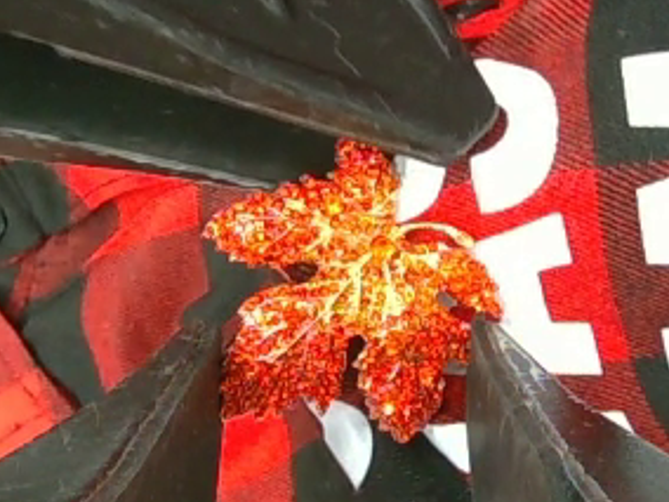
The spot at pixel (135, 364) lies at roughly 9.3 in from the camera.
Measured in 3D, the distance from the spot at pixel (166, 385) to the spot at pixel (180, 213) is 4.9 in.
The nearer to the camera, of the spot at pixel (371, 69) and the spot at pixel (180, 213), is the spot at pixel (371, 69).
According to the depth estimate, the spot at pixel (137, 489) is 3.2 in from the camera.
